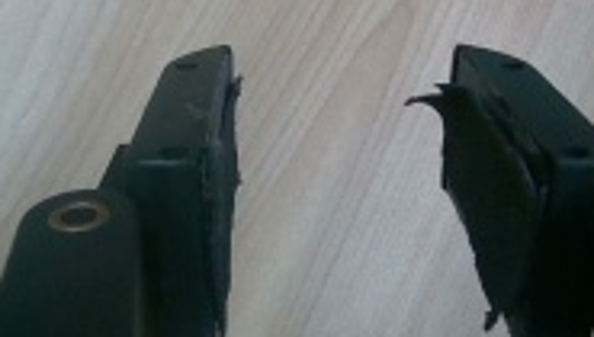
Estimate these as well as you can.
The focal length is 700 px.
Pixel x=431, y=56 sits 7.4 in from the camera.
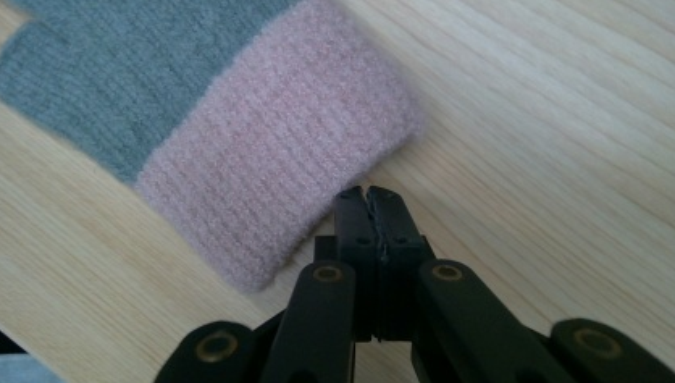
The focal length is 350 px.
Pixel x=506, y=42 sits 4.2 in from the camera.
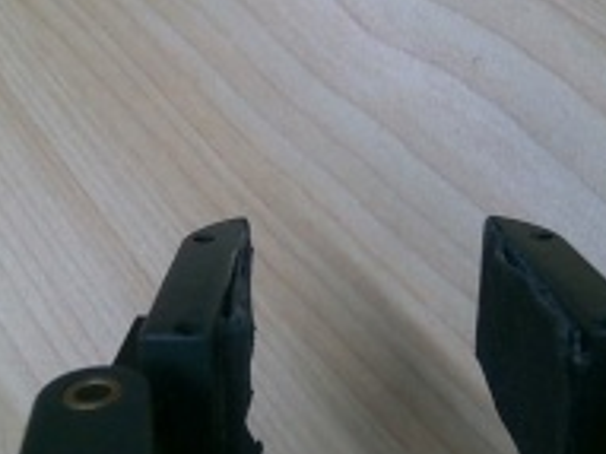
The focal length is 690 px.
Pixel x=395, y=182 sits 5.6 in from the camera.
